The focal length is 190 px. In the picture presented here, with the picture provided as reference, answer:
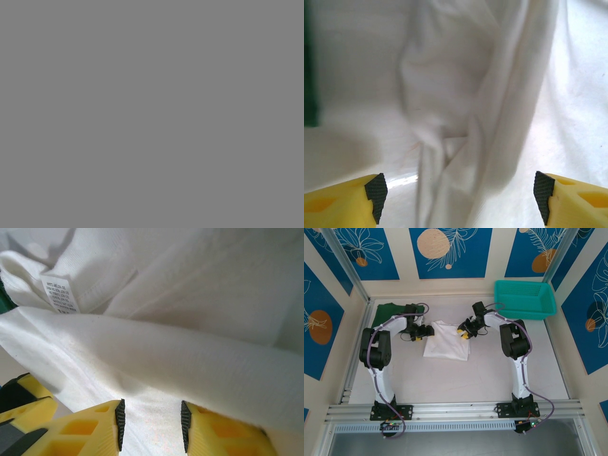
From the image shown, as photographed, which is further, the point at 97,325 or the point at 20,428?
the point at 20,428

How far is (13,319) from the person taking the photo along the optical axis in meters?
0.168

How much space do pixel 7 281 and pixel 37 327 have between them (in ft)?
0.205

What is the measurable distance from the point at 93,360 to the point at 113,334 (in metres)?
0.031

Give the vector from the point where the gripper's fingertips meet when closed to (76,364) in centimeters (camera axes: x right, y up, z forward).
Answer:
(-6.4, 1.5, 6.4)

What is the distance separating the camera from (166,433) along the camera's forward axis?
143 mm

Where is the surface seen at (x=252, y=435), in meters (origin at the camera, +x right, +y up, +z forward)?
(0.033, -0.030, 0.060)

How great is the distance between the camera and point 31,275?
0.150 meters

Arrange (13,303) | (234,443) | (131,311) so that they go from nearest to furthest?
(234,443), (131,311), (13,303)

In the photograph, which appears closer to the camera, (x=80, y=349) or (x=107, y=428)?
(x=107, y=428)

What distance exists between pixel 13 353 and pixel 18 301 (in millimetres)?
53

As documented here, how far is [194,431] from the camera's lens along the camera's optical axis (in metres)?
0.072

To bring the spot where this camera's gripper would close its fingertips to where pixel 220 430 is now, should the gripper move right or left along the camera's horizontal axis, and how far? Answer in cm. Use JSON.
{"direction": "right", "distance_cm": 2.3}

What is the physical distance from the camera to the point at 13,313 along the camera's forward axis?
168 millimetres

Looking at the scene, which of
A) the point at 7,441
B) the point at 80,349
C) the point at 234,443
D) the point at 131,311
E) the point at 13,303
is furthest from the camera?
the point at 13,303

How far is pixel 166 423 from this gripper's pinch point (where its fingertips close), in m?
0.048

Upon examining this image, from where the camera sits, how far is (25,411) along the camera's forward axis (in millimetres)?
187

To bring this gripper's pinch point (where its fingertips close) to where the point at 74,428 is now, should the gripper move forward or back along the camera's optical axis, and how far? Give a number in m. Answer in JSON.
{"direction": "back", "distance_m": 0.024}

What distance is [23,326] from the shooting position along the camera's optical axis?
163 mm

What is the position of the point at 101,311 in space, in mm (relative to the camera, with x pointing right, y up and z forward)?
(-32, 20, 119)

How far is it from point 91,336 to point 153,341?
0.146ft

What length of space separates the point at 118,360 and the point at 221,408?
53 millimetres

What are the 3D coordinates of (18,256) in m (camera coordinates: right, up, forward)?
(-0.104, 0.067, 0.144)

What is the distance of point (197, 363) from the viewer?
6.7 cm

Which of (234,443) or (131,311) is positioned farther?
(131,311)

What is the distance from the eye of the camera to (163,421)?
5.23 inches

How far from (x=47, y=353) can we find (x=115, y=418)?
4.93 inches
